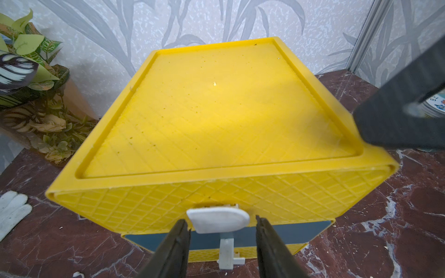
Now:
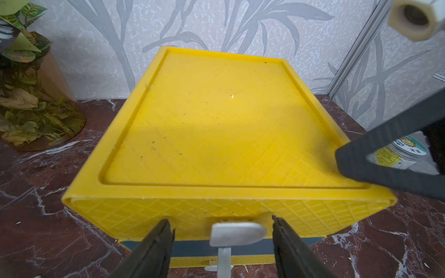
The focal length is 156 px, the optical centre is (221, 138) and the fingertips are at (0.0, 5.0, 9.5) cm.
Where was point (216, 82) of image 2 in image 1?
[201, 73]
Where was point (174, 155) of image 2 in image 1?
[148, 147]
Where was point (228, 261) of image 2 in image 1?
[228, 251]
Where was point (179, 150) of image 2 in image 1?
[154, 141]
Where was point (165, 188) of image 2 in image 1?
[133, 176]
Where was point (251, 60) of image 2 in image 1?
[240, 46]
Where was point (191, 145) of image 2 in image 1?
[166, 135]
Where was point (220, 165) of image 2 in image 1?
[191, 151]
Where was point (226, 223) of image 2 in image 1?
[200, 208]
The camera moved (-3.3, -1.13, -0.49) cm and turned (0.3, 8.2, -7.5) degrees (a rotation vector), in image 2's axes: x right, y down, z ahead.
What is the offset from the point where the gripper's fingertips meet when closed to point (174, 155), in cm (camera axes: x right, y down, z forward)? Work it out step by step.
In image 1: (148, 147)
Lens distortion: small
Without the rotation = (148, 147) rotated by (-0.3, -8.2, 7.5) degrees = (118, 137)
Disparity in x = 118 - 174 = -56 px
Pixels from centre = 118 - 221 = -103 px
Depth = (focal length * move right - pixels from centre * move ahead) / disparity = (156 * (-3.3) - (-103) * (-0.49)) / (-56) = (-514.8 - 50.47) / (-56) = -565.27 / (-56) = 10.1 cm
Right of the camera = (x - centre x) * depth / focal length = (174 - 221) * 10.1 / 156 = -3.0 cm
Down from the camera = (y - centre y) * depth / focal length = (155 - 138) * 10.1 / 156 = 1.1 cm
Offset = (right, down, depth) - fingertips = (-3.0, 1.1, 10.1) - (0.0, 5.0, 9.5) = (-3.0, -3.9, 0.6) cm
Between the fingers? no
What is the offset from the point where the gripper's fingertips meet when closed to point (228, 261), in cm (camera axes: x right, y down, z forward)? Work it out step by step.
In image 1: (228, 251)
Lens distortion: small
Without the rotation = (228, 251) rotated by (-0.3, -8.2, 7.5) degrees = (191, 252)
Disparity in x = 191 - 228 = -37 px
Pixels from centre = 191 - 221 = -30 px
Depth = (focal length * move right - pixels from centre * move ahead) / disparity = (156 * (-3.3) - (-30) * (-0.49)) / (-37) = (-514.8 - 14.7) / (-37) = -529.5 / (-37) = 14.3 cm
Right of the camera ≈ 0.6 cm
Down from the camera ≈ 10.6 cm
Offset = (right, down, depth) - fingertips = (0.6, 10.6, 14.3) - (0.0, 5.0, 9.5) = (0.6, 5.6, 4.8) cm
Between the fingers? no
